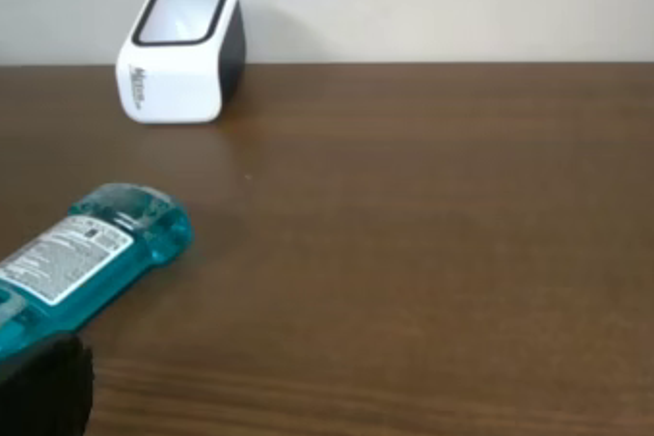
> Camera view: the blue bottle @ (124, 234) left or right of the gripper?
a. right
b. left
b
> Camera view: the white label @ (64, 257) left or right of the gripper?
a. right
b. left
b
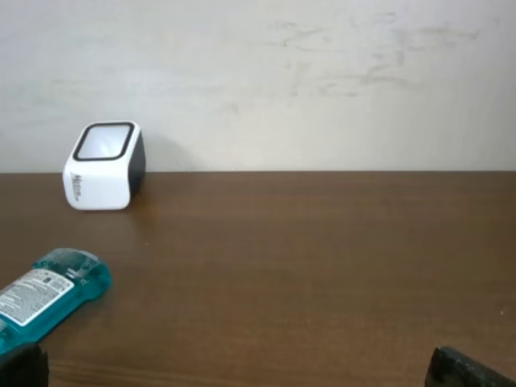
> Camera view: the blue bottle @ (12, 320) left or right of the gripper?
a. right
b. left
b
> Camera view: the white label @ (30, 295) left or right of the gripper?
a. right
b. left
b
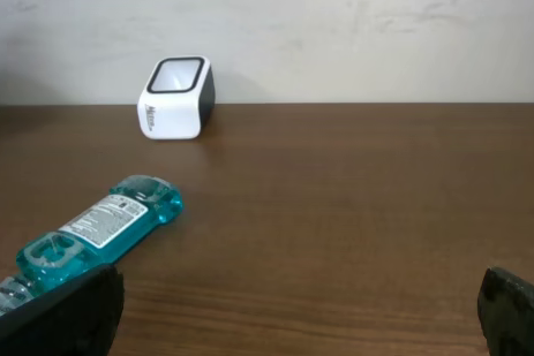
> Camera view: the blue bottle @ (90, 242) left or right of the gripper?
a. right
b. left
b
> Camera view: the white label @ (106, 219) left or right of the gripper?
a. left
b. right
a
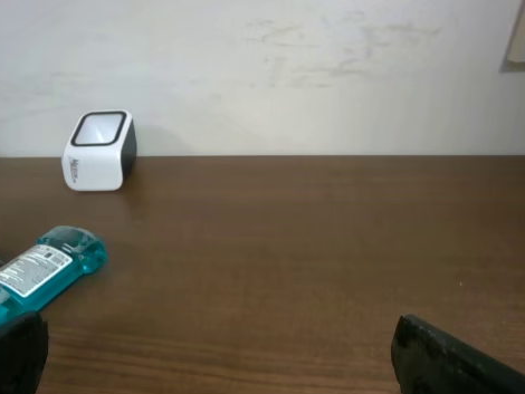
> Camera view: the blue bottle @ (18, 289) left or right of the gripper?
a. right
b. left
b
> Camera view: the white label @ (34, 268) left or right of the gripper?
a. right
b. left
b
